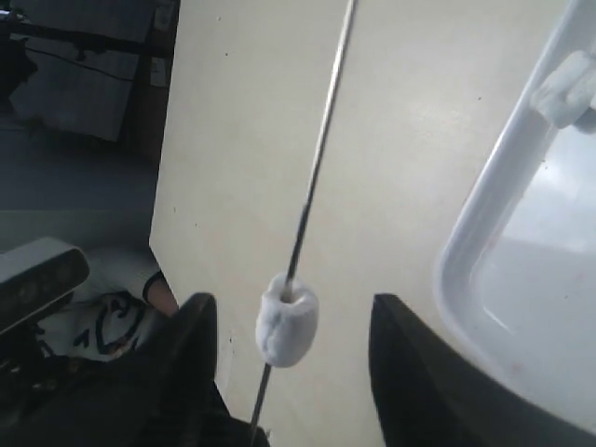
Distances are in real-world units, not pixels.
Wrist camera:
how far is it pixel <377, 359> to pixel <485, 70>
17.1 centimeters
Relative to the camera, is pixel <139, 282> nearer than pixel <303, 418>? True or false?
false
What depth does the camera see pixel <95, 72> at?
155.3 centimeters
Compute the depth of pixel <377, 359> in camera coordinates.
10.9 centimeters
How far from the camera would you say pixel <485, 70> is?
22.6 centimeters
